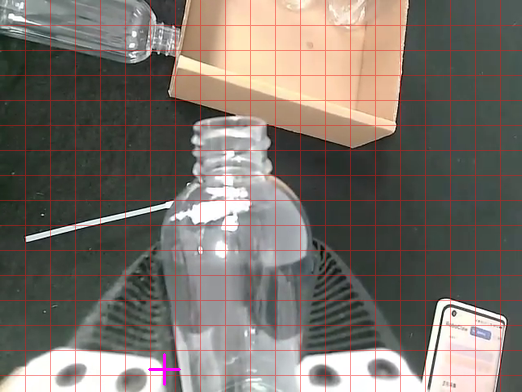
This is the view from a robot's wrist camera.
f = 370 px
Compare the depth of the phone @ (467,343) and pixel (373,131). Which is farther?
phone @ (467,343)
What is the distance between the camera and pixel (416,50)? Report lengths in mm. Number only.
325
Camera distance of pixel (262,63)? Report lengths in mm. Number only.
276
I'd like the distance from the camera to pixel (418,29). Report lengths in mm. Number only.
327
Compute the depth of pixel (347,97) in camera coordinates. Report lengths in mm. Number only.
295
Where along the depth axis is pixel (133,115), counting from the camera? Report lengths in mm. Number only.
245
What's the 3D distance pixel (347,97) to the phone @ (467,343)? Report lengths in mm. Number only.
230
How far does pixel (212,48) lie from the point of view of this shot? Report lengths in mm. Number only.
265
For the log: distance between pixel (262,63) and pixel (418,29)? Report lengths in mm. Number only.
155
